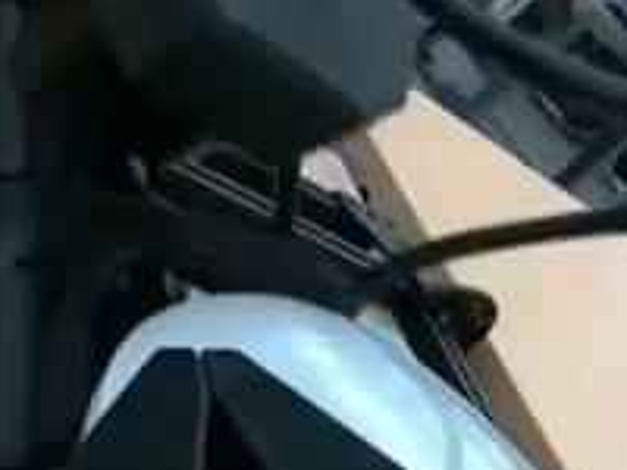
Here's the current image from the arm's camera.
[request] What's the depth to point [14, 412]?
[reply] 185 millimetres.
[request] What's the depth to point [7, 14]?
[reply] 214 millimetres.
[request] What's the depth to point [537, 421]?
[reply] 679 millimetres.
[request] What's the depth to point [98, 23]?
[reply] 179 millimetres.
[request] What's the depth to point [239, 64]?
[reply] 173 millimetres.
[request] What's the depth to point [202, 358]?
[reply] 103 millimetres.
